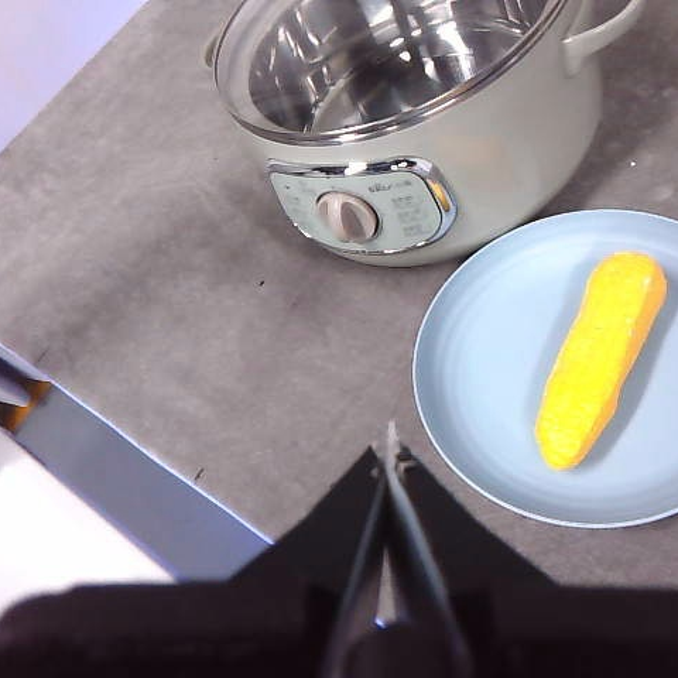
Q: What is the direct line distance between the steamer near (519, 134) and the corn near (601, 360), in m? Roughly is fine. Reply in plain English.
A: Straight-line distance, the steamer near (519, 134) to the corn near (601, 360): 0.14 meters.
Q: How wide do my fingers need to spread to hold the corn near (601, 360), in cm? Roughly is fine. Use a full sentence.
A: A gripper closing on the corn near (601, 360) needs an opening of about 4 centimeters.
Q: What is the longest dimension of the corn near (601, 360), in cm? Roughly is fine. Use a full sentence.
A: Judging from the image, the corn near (601, 360) is about 13 centimeters long.
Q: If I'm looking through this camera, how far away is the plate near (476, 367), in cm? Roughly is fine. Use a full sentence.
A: The estimated depth of the plate near (476, 367) from the camera is 40 centimeters.
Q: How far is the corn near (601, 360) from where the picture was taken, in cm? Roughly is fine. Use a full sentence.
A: The depth of the corn near (601, 360) is 34 centimeters.
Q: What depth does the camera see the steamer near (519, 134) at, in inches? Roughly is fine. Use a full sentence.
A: The distance between the lens and the steamer near (519, 134) is 14 inches.
